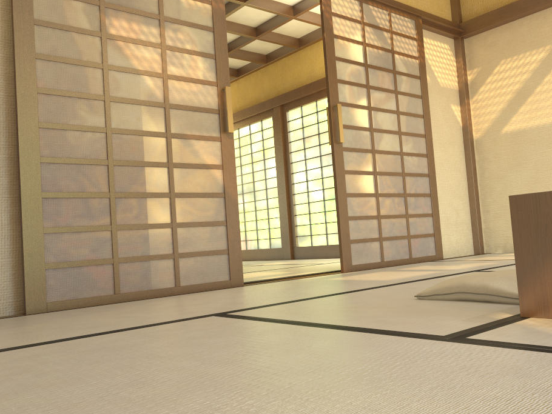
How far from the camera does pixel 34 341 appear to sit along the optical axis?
1.72 m

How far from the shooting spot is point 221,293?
9.92 ft

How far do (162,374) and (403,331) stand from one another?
0.65 meters

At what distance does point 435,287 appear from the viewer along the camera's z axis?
207cm

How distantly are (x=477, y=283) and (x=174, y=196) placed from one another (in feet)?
6.10

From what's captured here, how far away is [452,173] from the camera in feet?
17.5

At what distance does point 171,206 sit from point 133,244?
0.33 metres

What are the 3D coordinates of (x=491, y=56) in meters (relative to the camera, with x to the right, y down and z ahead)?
(2.15, -1.50, 5.39)

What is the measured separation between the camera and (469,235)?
542 cm

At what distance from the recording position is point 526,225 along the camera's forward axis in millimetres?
1531

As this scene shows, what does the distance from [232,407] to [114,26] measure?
270 centimetres

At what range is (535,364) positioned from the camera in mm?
1014

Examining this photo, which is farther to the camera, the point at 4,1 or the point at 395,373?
the point at 4,1

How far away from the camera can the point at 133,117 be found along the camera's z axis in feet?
10.1

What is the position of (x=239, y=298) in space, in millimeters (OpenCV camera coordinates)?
(-181, 451, 2645)

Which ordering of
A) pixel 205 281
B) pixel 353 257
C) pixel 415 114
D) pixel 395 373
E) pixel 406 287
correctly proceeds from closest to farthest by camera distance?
pixel 395 373 → pixel 406 287 → pixel 205 281 → pixel 353 257 → pixel 415 114

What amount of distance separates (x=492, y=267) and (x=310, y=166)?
4.07m

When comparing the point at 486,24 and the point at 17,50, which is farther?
the point at 486,24

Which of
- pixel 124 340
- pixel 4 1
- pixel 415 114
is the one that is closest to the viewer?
pixel 124 340

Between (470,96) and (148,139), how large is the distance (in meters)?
3.74

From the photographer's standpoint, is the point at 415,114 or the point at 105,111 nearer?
the point at 105,111

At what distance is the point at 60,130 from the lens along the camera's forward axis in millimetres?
2807

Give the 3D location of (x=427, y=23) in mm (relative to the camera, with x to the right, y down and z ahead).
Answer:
(1448, -1753, 5170)
